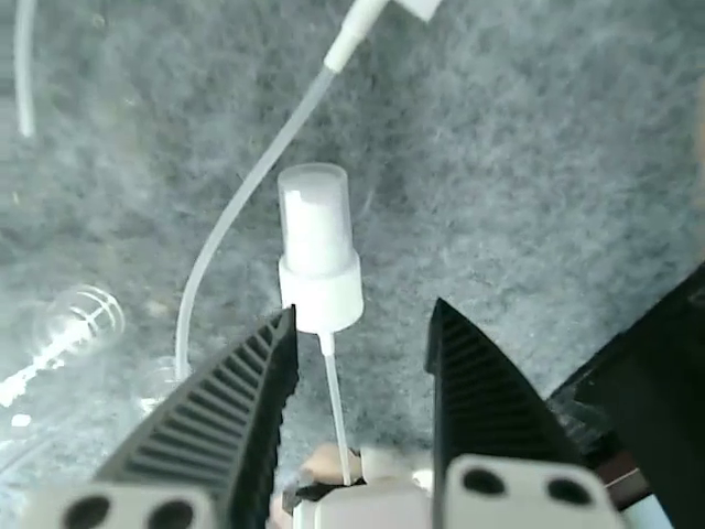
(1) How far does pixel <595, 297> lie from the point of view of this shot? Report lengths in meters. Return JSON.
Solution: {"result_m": 0.156}
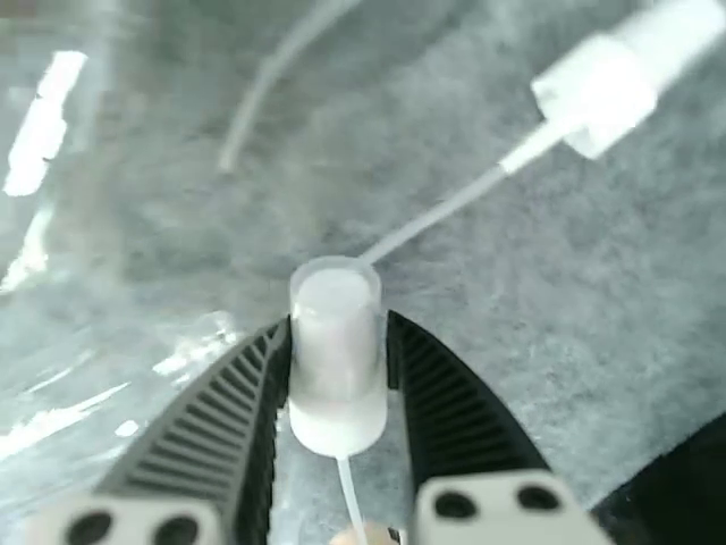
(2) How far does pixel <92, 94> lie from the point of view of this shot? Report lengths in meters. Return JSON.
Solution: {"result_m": 0.127}
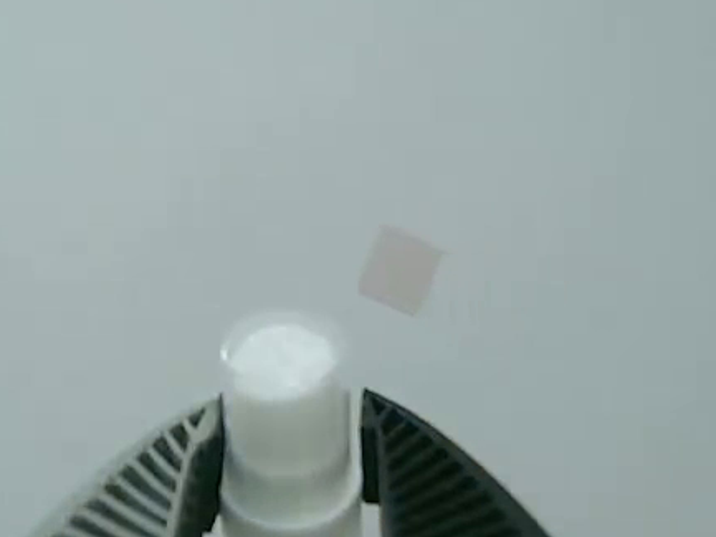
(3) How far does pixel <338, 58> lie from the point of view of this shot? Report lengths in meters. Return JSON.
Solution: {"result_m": 0.498}
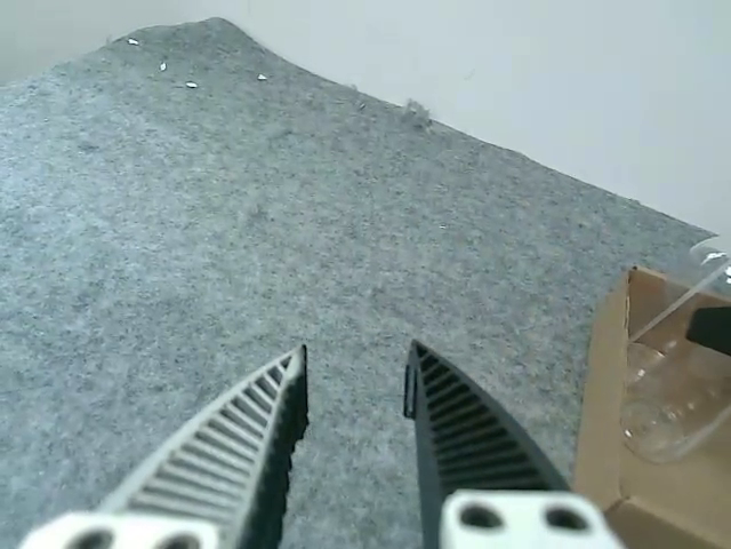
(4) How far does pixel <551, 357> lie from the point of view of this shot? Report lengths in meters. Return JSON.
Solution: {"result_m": 0.306}
